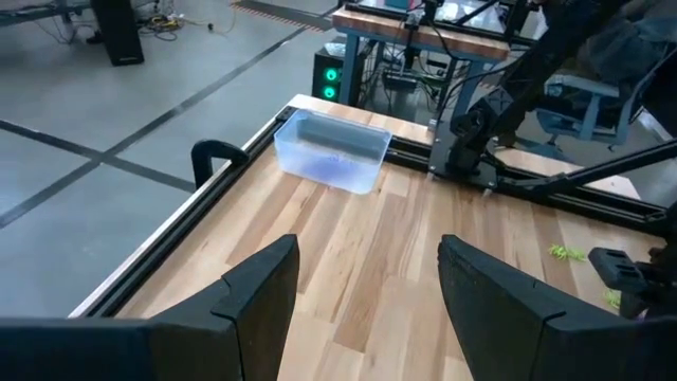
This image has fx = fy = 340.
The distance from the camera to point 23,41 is 292cm.
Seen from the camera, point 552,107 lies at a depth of 180cm.
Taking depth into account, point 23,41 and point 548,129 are 413cm apart.
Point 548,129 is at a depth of 190cm.
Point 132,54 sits 283cm from the camera.
